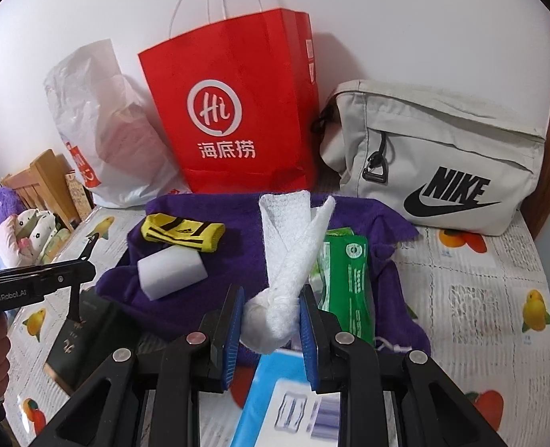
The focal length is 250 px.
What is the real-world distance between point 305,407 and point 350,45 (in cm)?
44.0

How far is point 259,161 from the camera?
0.339m

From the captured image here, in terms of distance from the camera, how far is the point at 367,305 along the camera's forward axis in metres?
0.196

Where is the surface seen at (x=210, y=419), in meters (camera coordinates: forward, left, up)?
(0.170, 0.060, -0.184)

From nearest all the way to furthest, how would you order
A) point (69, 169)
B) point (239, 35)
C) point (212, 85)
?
point (239, 35) < point (212, 85) < point (69, 169)

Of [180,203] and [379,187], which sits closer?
[379,187]

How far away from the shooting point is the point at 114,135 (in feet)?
1.057

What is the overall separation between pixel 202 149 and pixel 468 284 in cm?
41.9

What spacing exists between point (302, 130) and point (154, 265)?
25.0 cm

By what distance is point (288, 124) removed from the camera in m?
0.290

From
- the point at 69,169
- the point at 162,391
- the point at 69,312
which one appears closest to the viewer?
the point at 162,391

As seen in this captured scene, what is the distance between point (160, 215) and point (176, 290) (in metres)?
0.113

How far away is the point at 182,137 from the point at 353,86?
0.264m

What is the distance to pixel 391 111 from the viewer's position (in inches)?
9.57

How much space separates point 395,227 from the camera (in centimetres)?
27.7

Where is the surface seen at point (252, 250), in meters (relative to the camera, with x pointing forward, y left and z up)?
(0.313, 0.029, -0.034)

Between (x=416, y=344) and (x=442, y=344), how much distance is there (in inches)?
1.80

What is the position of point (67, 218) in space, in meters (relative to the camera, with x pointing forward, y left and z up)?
(0.737, 0.847, 0.027)

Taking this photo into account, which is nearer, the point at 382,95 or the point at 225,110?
the point at 382,95

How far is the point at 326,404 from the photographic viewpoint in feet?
0.420

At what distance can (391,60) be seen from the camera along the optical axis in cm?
28.7

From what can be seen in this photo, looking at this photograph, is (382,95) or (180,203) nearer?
(382,95)

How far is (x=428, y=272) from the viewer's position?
252mm
